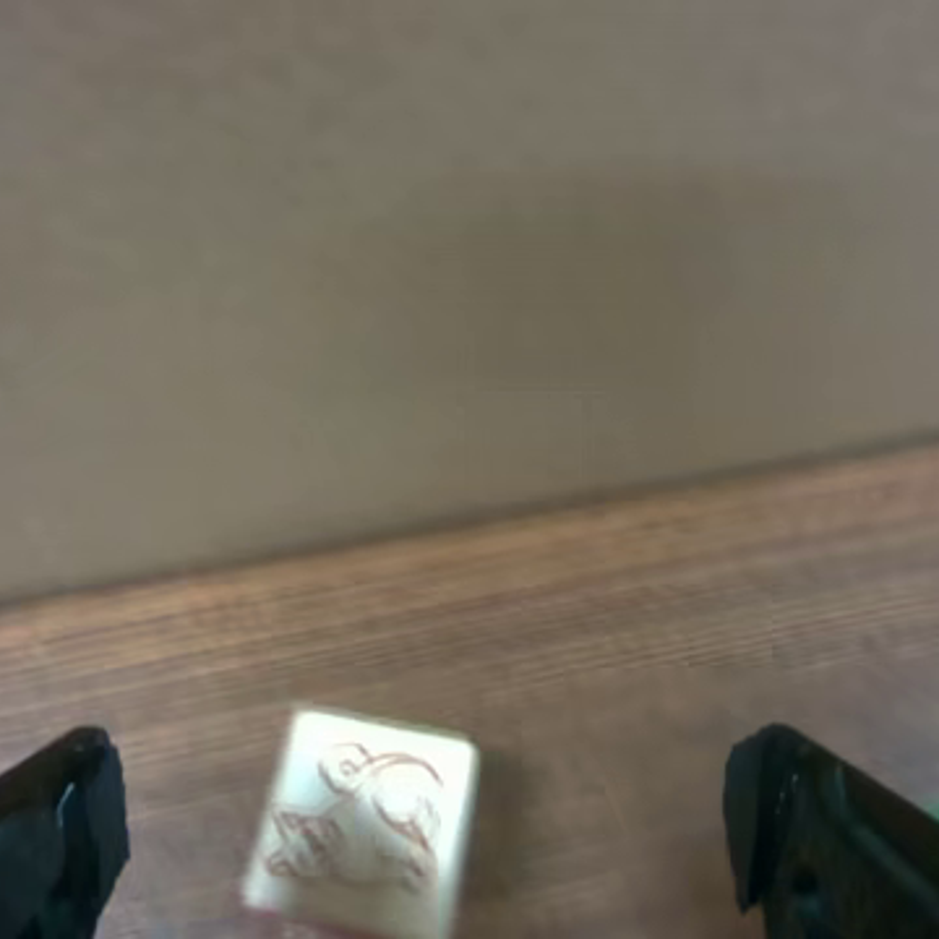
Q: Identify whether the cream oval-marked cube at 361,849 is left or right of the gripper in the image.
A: left
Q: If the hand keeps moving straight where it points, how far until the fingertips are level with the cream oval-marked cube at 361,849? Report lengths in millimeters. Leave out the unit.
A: 24
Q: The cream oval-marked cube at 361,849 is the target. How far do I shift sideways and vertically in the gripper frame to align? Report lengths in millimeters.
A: left by 12 / down by 41
